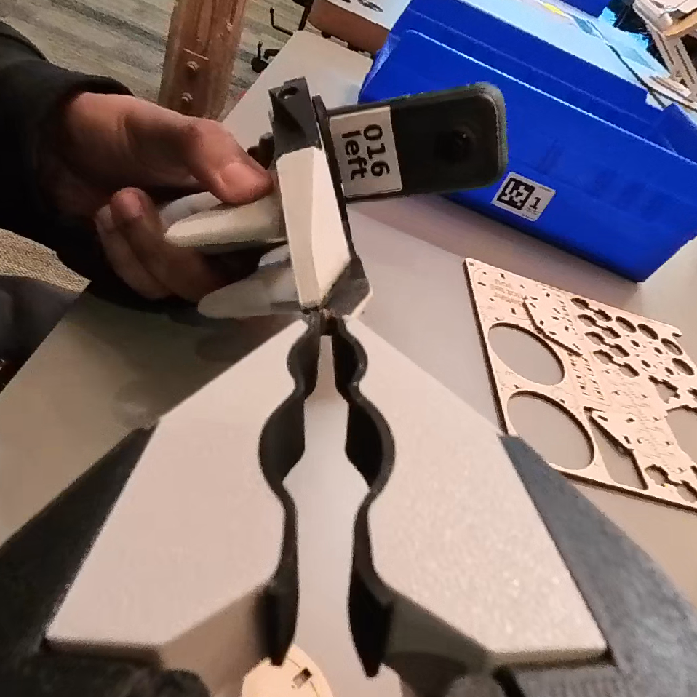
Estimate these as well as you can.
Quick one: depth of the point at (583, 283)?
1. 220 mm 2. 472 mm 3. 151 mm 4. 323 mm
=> 2. 472 mm
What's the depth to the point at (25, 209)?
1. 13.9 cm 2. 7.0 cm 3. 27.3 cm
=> 3. 27.3 cm
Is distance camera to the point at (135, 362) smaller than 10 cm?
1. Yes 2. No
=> 2. No
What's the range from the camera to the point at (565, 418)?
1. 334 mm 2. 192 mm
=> 1. 334 mm
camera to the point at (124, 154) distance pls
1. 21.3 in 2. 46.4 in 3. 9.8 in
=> 3. 9.8 in
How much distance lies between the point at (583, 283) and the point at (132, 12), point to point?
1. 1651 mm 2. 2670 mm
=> 2. 2670 mm
